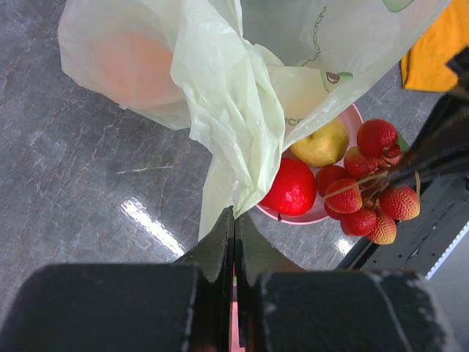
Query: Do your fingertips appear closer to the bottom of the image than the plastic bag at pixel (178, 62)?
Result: yes
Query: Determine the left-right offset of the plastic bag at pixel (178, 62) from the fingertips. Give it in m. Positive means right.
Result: -0.026
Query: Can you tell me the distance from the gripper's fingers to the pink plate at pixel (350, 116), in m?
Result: 0.321
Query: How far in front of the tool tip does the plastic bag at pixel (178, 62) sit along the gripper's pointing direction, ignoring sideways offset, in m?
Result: 0.044
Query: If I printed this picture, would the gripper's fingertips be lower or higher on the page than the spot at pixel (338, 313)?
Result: higher
